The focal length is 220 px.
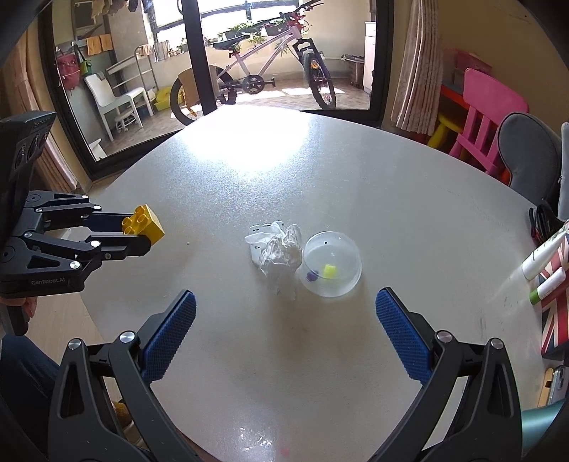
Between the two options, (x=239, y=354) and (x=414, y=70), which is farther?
(x=414, y=70)

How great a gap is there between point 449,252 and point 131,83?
318.5 cm

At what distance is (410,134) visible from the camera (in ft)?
3.649

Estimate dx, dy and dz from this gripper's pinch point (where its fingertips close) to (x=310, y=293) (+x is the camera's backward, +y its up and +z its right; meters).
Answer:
(-0.058, -0.019, 0.022)

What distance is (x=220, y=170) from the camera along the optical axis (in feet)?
1.038

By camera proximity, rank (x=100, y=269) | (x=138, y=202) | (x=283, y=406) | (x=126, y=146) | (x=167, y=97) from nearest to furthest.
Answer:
(x=283, y=406) → (x=100, y=269) → (x=138, y=202) → (x=126, y=146) → (x=167, y=97)

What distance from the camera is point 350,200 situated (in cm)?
25.6

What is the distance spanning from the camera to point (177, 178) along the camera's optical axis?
0.316 meters

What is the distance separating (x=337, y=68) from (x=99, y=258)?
2791mm

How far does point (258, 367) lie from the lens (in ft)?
0.485

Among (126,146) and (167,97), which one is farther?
(167,97)

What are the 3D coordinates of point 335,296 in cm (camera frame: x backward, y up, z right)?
(-18.3, -5.8, 4.5)

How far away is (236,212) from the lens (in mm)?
256

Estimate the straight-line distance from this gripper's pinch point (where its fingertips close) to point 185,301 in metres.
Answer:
0.060

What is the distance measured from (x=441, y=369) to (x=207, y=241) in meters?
0.233

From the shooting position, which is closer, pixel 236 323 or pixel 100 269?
pixel 236 323

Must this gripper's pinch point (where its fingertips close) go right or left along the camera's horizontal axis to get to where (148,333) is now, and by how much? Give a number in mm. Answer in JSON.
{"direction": "left", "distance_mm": 56}

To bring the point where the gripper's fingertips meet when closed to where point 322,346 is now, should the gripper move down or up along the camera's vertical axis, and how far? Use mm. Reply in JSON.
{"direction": "down", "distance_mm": 56}

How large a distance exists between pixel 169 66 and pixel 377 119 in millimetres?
2522

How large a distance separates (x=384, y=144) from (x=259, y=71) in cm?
131.6

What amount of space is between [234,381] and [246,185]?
23.3 cm

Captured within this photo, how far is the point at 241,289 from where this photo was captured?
194 millimetres

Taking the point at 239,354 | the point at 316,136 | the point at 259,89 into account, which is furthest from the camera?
the point at 259,89

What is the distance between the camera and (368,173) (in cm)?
28.8

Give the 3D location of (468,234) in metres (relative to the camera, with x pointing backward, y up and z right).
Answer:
(-0.208, -0.005, 0.236)

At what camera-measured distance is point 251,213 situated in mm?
253

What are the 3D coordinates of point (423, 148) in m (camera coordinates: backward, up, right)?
(-0.333, 0.156, 0.262)
